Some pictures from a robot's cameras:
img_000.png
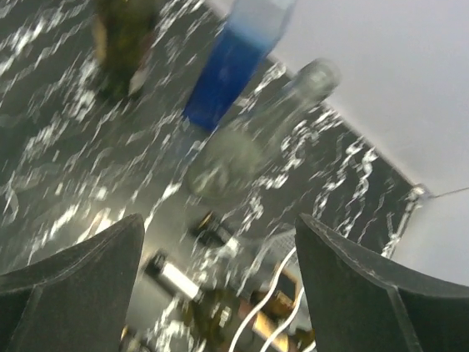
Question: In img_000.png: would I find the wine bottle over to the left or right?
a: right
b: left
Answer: b: left

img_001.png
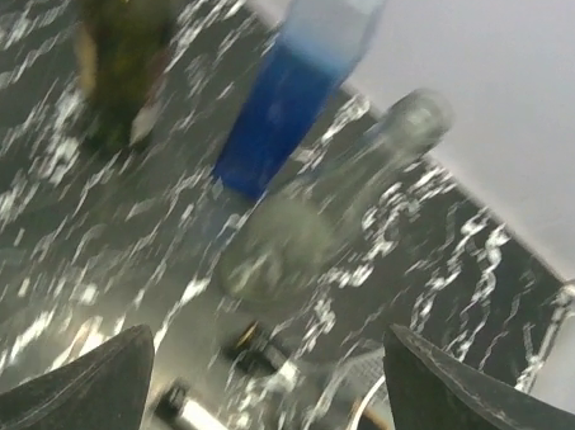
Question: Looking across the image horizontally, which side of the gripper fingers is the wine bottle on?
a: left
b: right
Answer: a: left

